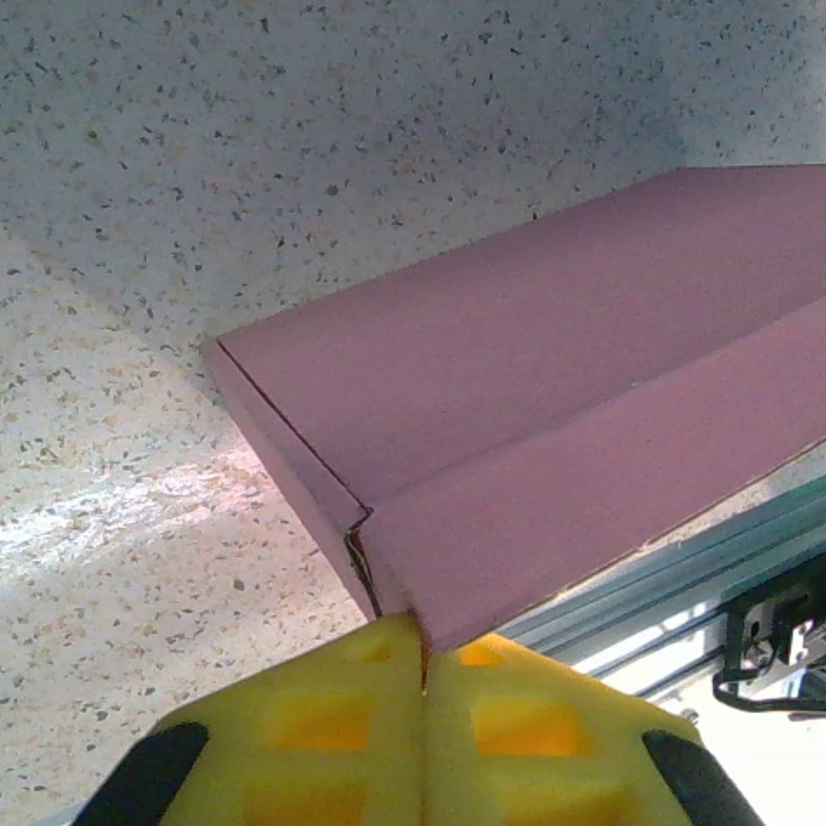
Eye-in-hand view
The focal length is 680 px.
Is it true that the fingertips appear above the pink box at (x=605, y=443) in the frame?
No.
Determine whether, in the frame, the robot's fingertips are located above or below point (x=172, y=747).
In the frame, the robot's fingertips are above point (x=172, y=747).
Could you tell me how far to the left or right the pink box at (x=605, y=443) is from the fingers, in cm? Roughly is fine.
Something like 3 cm to the right.
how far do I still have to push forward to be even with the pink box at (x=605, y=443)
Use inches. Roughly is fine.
About 1 in.
